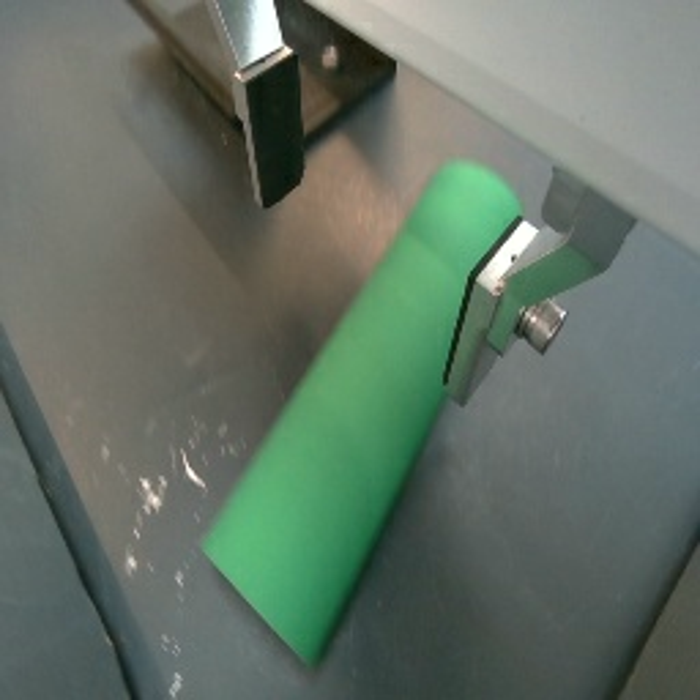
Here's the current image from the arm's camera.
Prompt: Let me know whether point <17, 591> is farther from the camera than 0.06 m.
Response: yes

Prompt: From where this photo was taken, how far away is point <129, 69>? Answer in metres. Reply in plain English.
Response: I'd estimate 0.252 m.

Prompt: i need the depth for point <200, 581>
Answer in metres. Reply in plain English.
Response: 0.143 m, roughly.

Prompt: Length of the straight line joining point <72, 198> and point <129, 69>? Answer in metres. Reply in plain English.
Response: approx 0.080 m

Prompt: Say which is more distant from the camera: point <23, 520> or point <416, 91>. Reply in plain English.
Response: Point <416, 91> is further away.

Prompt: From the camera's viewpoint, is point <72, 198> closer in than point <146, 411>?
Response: no

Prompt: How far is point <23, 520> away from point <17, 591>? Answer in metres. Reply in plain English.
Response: The distance is about 0.019 m.

